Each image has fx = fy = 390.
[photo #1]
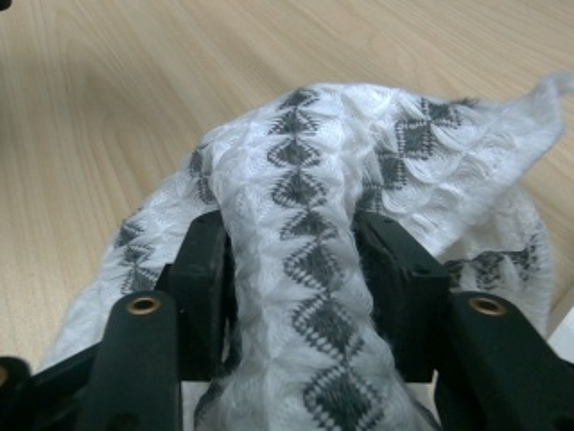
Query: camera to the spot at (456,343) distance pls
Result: That's 66 mm.
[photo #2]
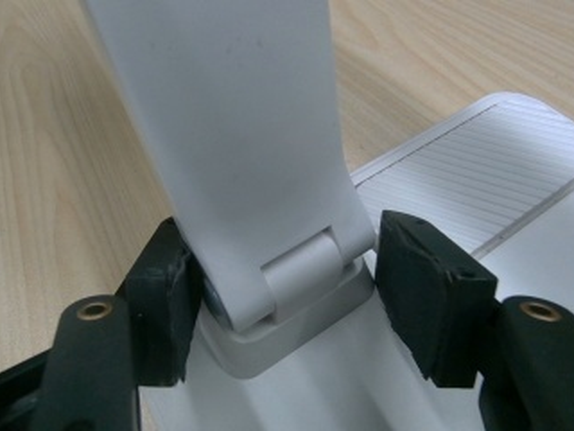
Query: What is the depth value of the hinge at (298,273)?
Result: Its depth is about 85 mm.
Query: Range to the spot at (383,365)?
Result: Somewhere near 101 mm.
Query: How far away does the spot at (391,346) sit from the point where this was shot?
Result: 104 mm, roughly.
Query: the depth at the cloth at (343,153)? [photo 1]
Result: I'd estimate 94 mm.
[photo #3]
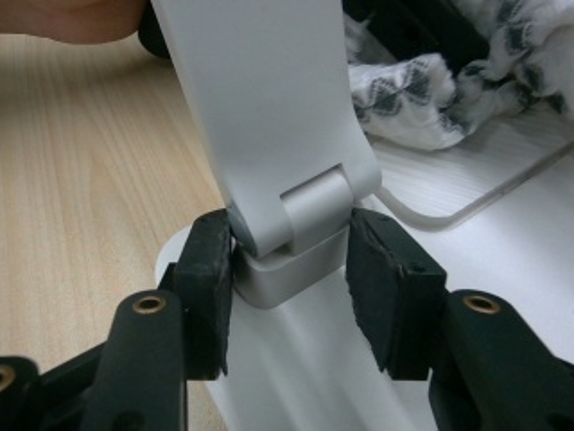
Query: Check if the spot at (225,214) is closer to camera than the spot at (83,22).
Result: yes
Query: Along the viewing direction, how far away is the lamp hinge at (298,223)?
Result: I'd say 82 mm.
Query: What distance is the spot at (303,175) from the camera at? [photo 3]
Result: Depth: 81 mm.
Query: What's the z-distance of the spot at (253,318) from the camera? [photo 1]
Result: Approximately 71 mm.
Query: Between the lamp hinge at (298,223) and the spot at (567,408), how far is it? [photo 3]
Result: Approximately 50 mm.
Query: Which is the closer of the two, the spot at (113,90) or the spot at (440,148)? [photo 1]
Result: The spot at (440,148).
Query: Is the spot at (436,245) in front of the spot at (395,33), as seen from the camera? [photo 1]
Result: yes
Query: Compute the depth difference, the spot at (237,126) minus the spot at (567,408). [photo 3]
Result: It's 25 mm deeper.
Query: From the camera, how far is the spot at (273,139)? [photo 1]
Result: I'd say 93 mm.
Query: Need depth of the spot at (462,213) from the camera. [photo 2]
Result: Looks like 122 mm.
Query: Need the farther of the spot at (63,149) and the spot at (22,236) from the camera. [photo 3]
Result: I think the spot at (63,149).
